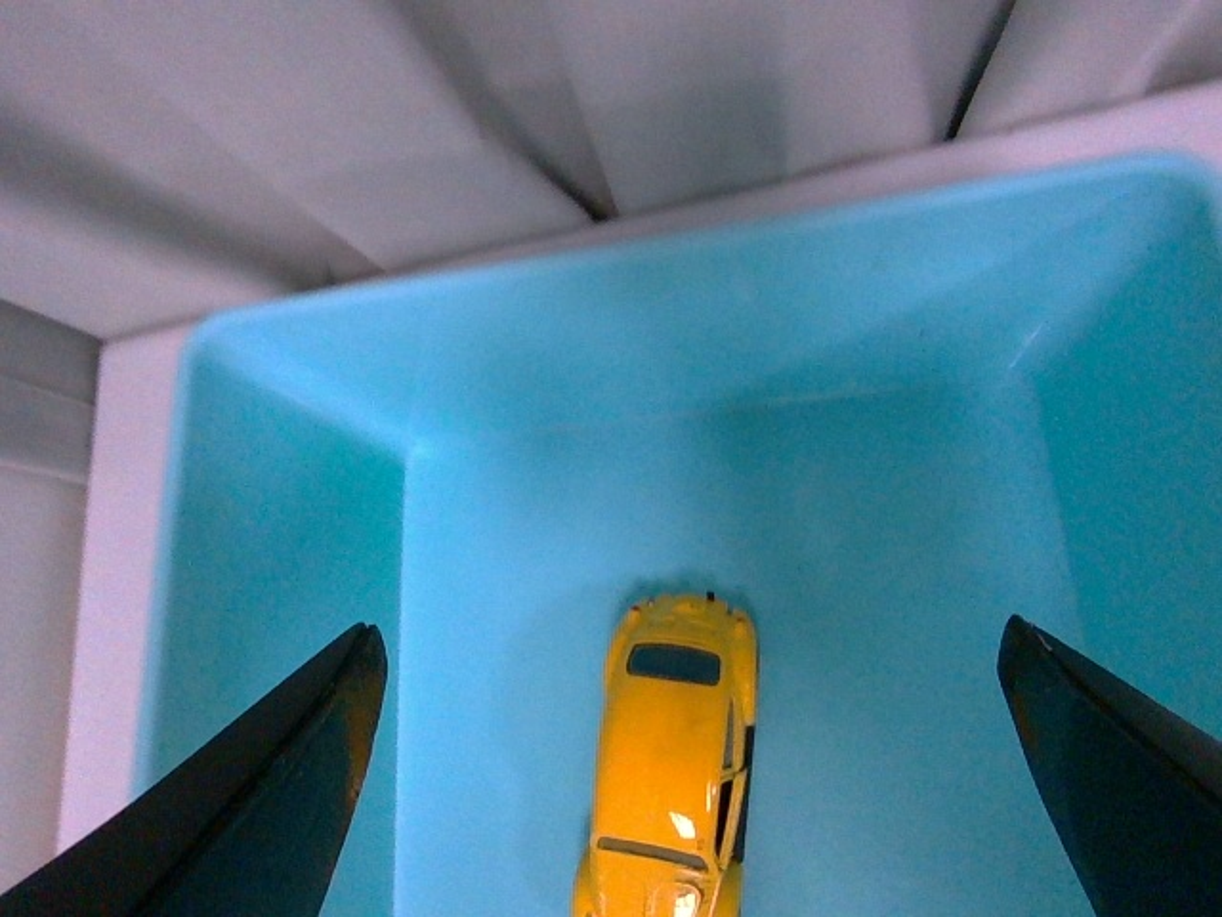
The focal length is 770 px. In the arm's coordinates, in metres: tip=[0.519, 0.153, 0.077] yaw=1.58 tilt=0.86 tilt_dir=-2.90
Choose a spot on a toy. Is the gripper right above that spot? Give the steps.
Toy: pixel (671, 784)
Spot straight below the gripper: (746, 673)
Error right in the image: about -0.020 m
Error up in the image: about -0.029 m
Image right, in the arm's axes = (cos(yaw), sin(yaw)) = (cos(1.58), sin(1.58)) = (-0.009, 1.000)
Image up, in the arm's axes = (-sin(yaw), cos(yaw)) = (-1.000, -0.009)
Move = error right * image right + error up * image up = -0.020 * (-0.009, 1.000) + (-0.029) * (-1.000, -0.009) = (0.029, -0.020) m
Target = tip + move = (0.519, 0.153) + (0.029, -0.020) = (0.548, 0.133) m
Length of the move = sqrt(0.029^2 + (-0.020)^2) = 0.035 m
Lined up (within 0.02 m)? 0.035 >= 0.02, so no
